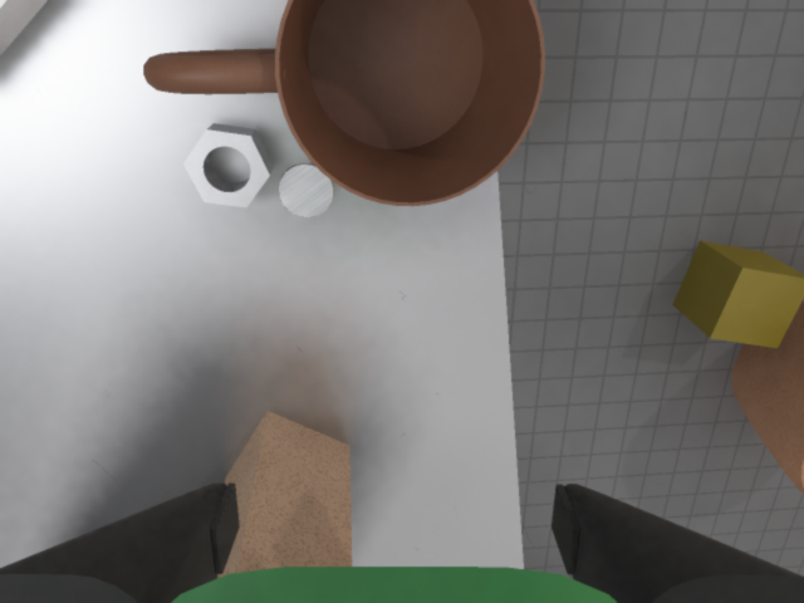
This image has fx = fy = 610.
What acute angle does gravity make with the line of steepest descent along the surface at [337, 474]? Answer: 0°.
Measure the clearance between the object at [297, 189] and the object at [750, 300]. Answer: 15 cm.
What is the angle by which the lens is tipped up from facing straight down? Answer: 26°.
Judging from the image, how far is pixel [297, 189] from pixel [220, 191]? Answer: 3 cm.
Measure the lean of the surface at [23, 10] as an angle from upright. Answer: 0°.
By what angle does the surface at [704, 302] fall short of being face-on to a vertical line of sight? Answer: 90°.
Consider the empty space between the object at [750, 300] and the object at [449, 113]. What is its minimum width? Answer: 11 cm.
